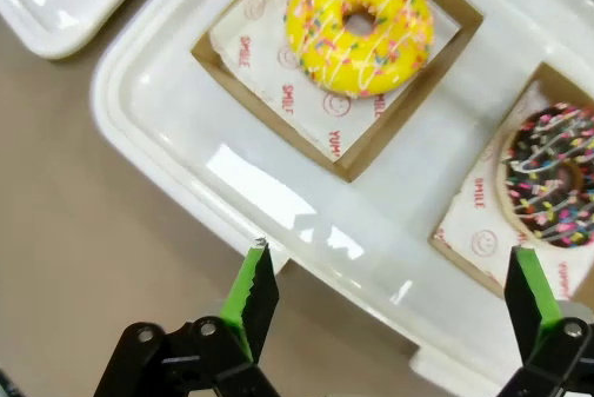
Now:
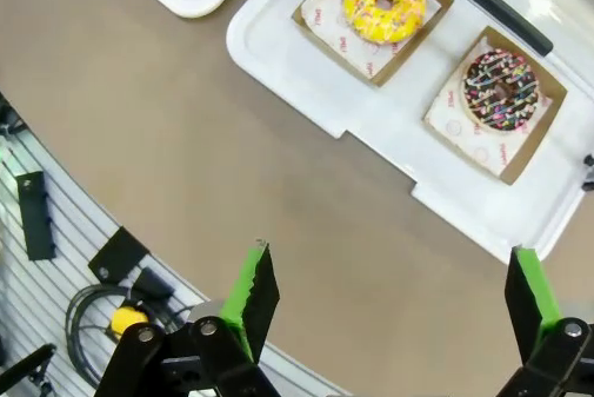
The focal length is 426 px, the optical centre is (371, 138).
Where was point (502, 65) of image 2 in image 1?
[572, 132]
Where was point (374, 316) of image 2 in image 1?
out of view
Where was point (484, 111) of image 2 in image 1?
[542, 219]
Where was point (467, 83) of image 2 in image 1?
[512, 167]
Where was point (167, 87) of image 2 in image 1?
[24, 169]
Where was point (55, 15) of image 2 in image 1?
out of view
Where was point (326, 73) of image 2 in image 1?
[257, 152]
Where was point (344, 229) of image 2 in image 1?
out of view
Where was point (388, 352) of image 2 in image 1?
out of view
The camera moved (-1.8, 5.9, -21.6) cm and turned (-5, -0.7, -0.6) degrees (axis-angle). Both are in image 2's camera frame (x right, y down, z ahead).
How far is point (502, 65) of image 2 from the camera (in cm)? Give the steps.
In image 1: (572, 132)
Lens distortion: too large to triangulate
Estimated depth ~ 46.4 cm
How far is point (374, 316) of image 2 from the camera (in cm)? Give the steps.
In image 1: out of view, so can't triangulate
Estimated depth ~ 46.9 cm
